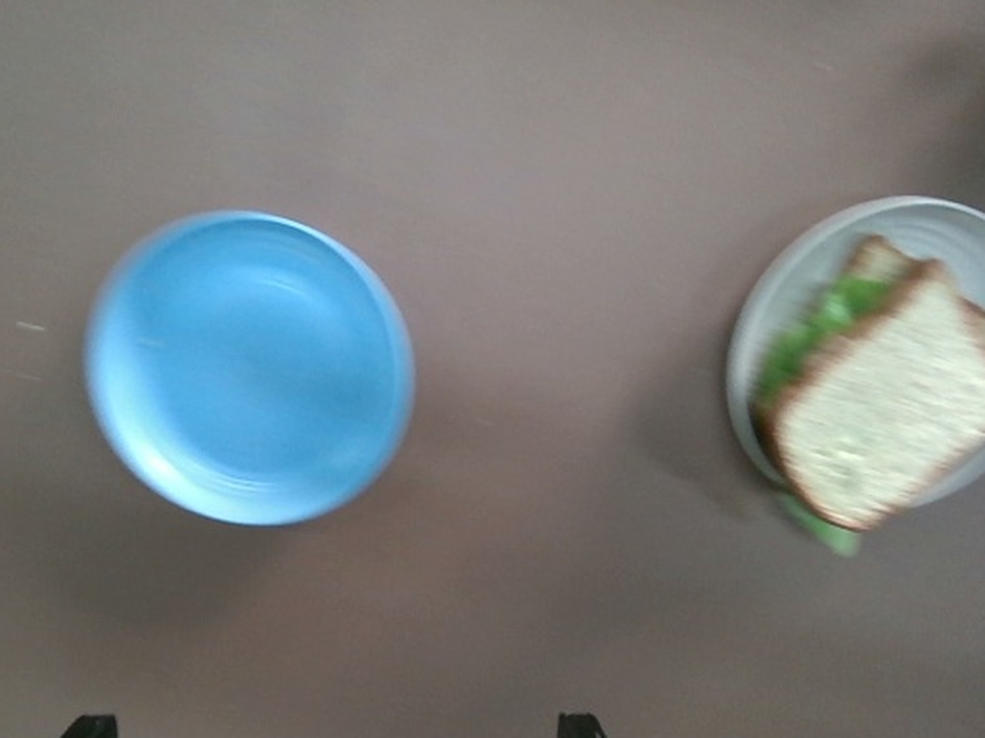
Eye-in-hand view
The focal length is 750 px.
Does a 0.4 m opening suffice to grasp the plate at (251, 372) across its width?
yes
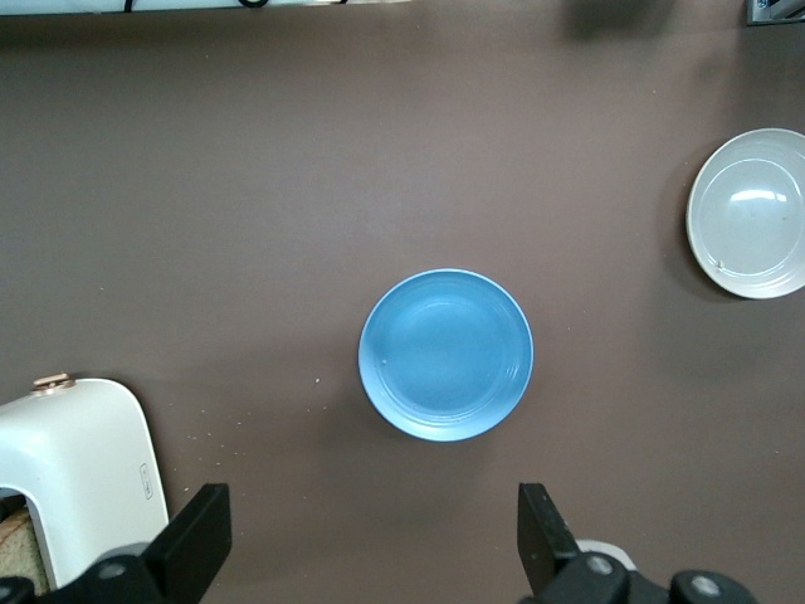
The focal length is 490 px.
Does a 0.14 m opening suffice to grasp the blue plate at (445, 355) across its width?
no
